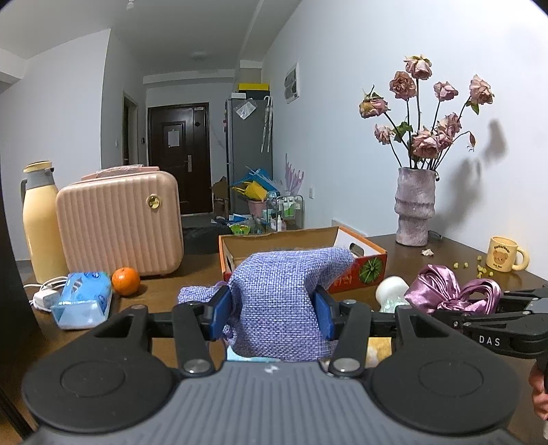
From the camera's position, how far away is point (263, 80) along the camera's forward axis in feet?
10.725

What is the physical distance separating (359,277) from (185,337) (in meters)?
0.461

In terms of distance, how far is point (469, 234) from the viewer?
695 mm

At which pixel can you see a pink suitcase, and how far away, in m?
(120, 219), 0.484 m

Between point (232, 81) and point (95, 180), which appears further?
point (232, 81)

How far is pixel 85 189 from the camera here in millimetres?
442

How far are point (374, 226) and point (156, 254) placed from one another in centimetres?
111.1

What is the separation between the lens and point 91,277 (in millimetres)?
400

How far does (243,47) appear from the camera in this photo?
2885 millimetres

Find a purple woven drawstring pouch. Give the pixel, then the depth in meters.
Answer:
(284, 301), 0.127 meters

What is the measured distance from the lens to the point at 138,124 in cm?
362.9

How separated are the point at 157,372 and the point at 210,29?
352.8 centimetres

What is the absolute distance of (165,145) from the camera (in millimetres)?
4335

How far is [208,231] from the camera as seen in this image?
1358 mm

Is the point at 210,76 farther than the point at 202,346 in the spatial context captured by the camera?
Yes

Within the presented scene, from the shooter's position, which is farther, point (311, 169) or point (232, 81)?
point (232, 81)

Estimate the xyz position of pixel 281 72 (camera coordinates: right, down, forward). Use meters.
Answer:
(0.097, -1.733, 2.463)

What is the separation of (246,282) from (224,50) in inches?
161.86

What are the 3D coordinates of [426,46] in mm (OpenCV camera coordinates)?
(616, -730, 690)
